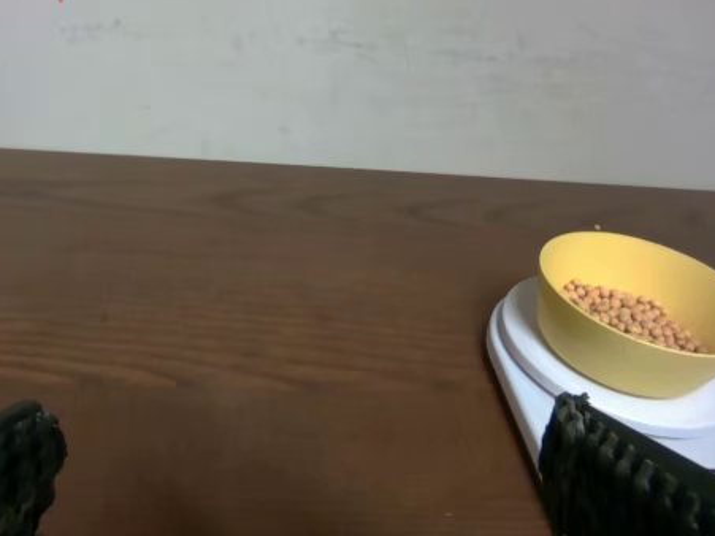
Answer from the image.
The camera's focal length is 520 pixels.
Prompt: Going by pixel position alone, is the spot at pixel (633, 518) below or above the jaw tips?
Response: Below

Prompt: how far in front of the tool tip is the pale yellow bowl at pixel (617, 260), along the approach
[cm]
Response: 24.0 centimetres

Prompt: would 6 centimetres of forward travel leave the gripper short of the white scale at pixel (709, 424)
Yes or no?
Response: Yes

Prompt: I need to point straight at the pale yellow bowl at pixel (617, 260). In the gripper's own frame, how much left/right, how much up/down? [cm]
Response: 21.3 centimetres to the right, 8.7 centimetres down

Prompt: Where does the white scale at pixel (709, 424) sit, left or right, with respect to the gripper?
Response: Right

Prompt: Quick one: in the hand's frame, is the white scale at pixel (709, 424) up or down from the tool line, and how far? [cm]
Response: 13.2 centimetres down

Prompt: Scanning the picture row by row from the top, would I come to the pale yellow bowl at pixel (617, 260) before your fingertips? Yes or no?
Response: Yes

